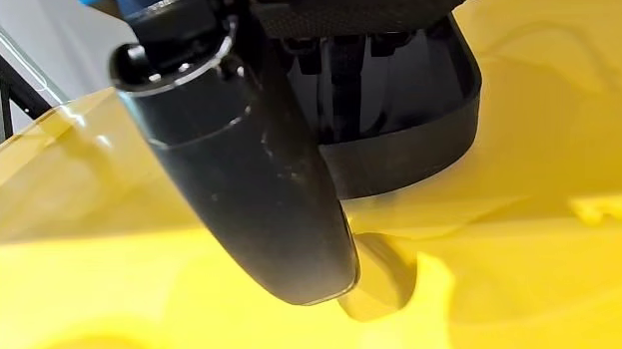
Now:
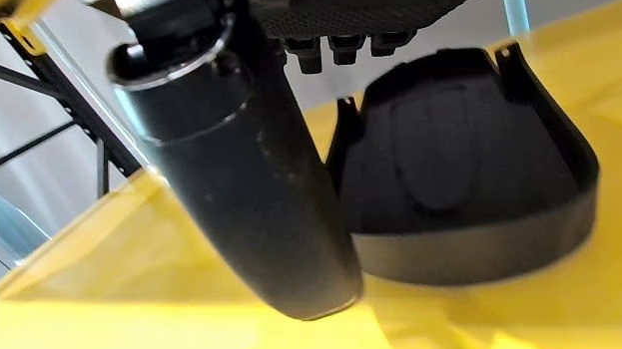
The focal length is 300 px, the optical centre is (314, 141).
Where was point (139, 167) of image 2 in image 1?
[48, 107]
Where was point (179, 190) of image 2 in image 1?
on the gripper
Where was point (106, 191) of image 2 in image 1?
[9, 134]
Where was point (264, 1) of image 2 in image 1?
on the gripper
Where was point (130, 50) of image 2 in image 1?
on the gripper
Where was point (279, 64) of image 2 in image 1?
on the gripper
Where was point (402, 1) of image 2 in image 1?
on the gripper
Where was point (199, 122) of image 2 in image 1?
on the gripper
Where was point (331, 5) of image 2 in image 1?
on the gripper
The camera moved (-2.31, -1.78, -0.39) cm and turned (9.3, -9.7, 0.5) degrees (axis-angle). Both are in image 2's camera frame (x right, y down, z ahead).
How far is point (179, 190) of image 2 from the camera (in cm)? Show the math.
Same point in image 1: it moves with the camera, so can't triangulate
Estimated depth ≈ 6.2 cm
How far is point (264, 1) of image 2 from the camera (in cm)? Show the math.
Same point in image 1: it moves with the camera, so can't triangulate
Estimated depth ≈ 5.7 cm
